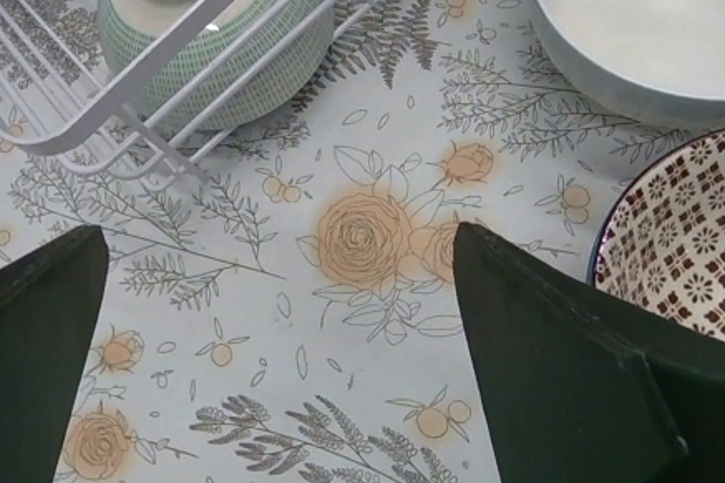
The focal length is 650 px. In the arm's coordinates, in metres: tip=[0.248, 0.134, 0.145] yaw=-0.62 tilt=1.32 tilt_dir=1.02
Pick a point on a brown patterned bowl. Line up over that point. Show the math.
Brown patterned bowl: pixel (705, 244)
Going straight down, the gripper lands at: (363, 337)
Offset right in the image ~ 0.122 m
Offset up in the image ~ 0.020 m
Image right, in the arm's axes = (cos(yaw), sin(yaw)) = (cos(-0.62), sin(-0.62)) = (0.814, -0.581)
Image up, in the arm's axes = (-sin(yaw), cos(yaw)) = (0.581, 0.814)
Move = offset right * image right + offset up * image up = 0.122 * (0.814, -0.581) + 0.020 * (0.581, 0.814) = (0.111, -0.055) m
Target = tip + move = (0.248, 0.134) + (0.111, -0.055) = (0.359, 0.079) m
Distance to move = sqrt(0.111**2 + (-0.055)**2) = 0.124 m
Lined up before the move (within 0.02 m)? 0.124 >= 0.02, so no
